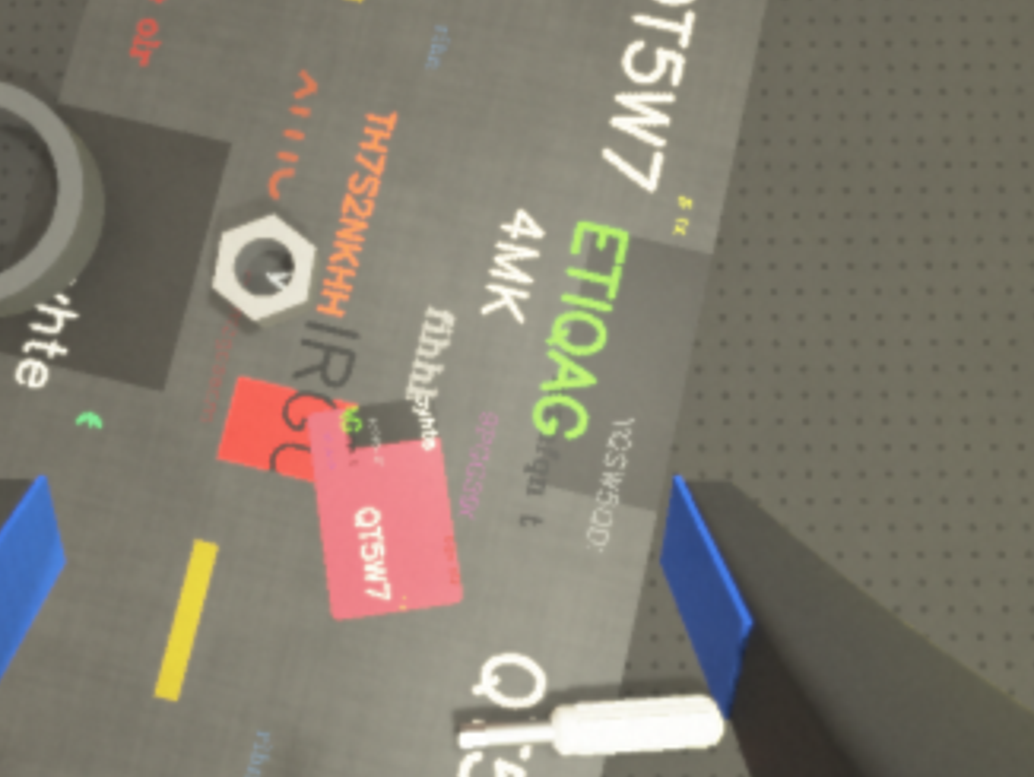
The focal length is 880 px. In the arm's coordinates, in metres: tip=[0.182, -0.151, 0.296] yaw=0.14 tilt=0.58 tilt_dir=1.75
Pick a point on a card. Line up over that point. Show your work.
Card: at (385, 509)
Going straight down, the gripper lands at: (415, 493)
Offset right in the image ≈ -0.013 m
Offset up in the image ≈ -0.006 m
Image right, in the arm's axes = (cos(yaw), sin(yaw)) = (cos(0.14), sin(0.14)) = (0.990, 0.140)
Image up, in the arm's axes = (-sin(yaw), cos(yaw)) = (-0.140, 0.990)
Move = offset right · image right + offset up · image up = -0.013 · (0.990, 0.140) + (-0.006) · (-0.140, 0.990) = (-0.012, -0.008) m
Target = tip + move = (0.182, -0.151) + (-0.012, -0.008) = (0.170, -0.159) m
Length of the move = √((-0.012)² + (-0.008)²) = 0.014 m
Lined up to begin with (within 0.02 m)? 0.014 < 0.02, so yes
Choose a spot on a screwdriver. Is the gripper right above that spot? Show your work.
Screwdriver: at (607, 727)
Going straight down, the gripper lands at: (415, 493)
Offset right in the image ≈ 0.074 m
Offset up in the image ≈ -0.089 m
Image right, in the arm's axes = (cos(yaw), sin(yaw)) = (cos(0.14), sin(0.14)) = (0.990, 0.140)
Image up, in the arm's axes = (-sin(yaw), cos(yaw)) = (-0.140, 0.990)
Move = offset right · image right + offset up · image up = 0.074 · (0.990, 0.140) + (-0.089) · (-0.140, 0.990) = (0.086, -0.078) m
Target = tip + move = (0.182, -0.151) + (0.086, -0.078) = (0.268, -0.229) m
Length of the move = √(0.086² + (-0.078)²) = 0.116 m
Lined up (within 0.02 m)? 0.116 ≥ 0.02, so no
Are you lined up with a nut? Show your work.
Nut: at (255, 245)
Going straight down, the gripper lands at: (415, 493)
Offset right in the image ≈ -0.067 m
Offset up in the image ≈ 0.103 m
Image right, in the arm's axes = (cos(yaw), sin(yaw)) = (cos(0.14), sin(0.14)) = (0.990, 0.140)
Image up, in the arm's axes = (-sin(yaw), cos(yaw)) = (-0.140, 0.990)
Move = offset right · image right + offset up · image up = -0.067 · (0.990, 0.140) + 0.103 · (-0.140, 0.990) = (-0.081, 0.093) m
Target = tip + move = (0.182, -0.151) + (-0.081, 0.093) = (0.101, -0.058) m
Length of the move = √((-0.081)² + 0.093²) = 0.123 m
Lined up (within 0.02 m)? 0.123 ≥ 0.02, so no
